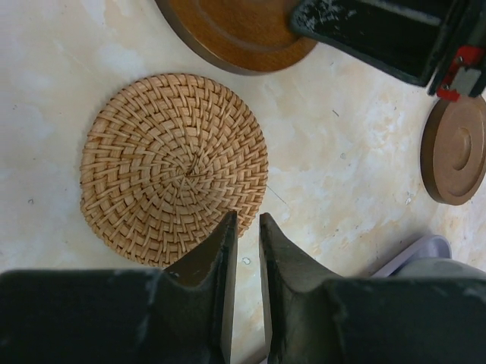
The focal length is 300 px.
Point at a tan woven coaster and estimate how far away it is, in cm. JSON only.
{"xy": [175, 152], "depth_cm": 14.6}
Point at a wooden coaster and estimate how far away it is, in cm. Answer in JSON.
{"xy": [452, 152], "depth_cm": 27.6}
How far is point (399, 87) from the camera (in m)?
0.235
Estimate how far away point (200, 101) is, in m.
0.149
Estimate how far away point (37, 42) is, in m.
0.118
